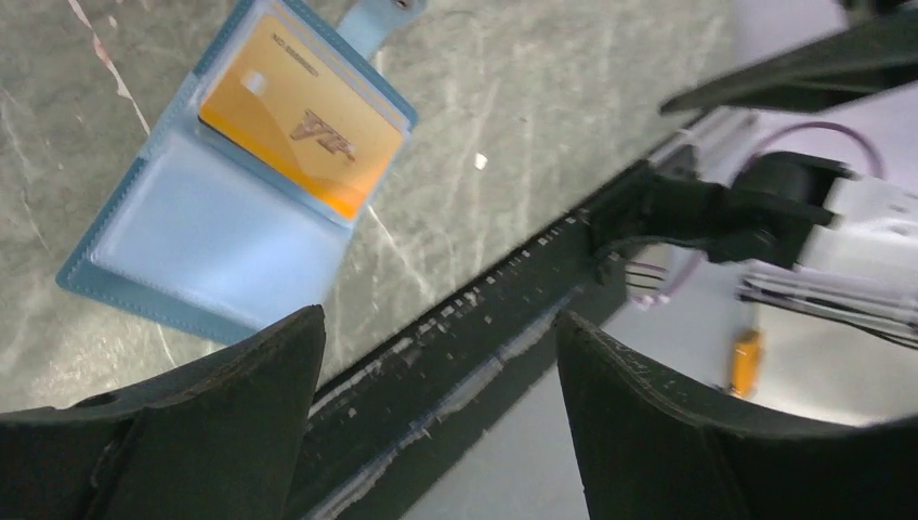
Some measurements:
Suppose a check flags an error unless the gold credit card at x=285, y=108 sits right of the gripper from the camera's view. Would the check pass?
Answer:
No
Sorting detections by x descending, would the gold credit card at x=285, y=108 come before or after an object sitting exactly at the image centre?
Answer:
After
